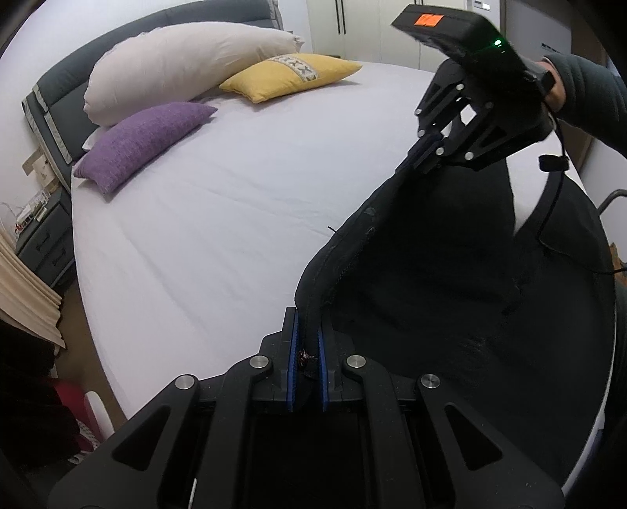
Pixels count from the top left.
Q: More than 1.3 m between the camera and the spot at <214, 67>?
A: Nope
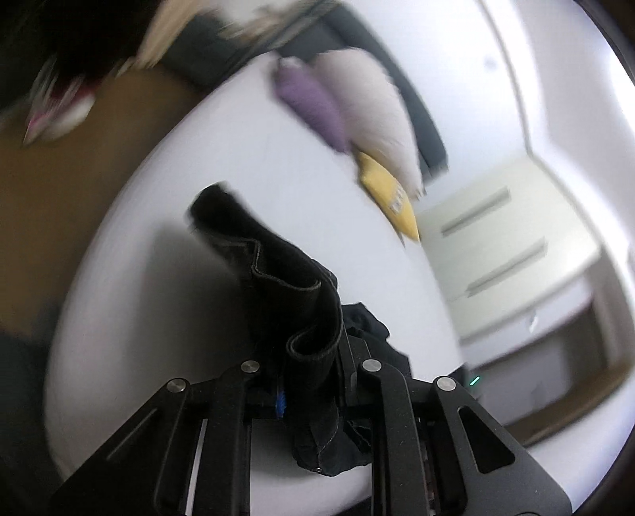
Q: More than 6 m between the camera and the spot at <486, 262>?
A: Nope
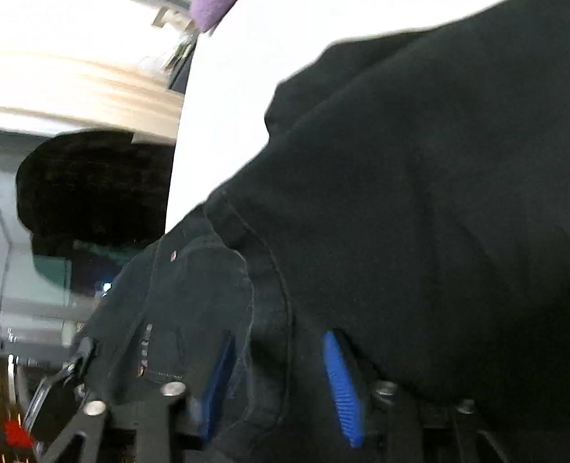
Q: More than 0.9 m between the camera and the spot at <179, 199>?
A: Nope
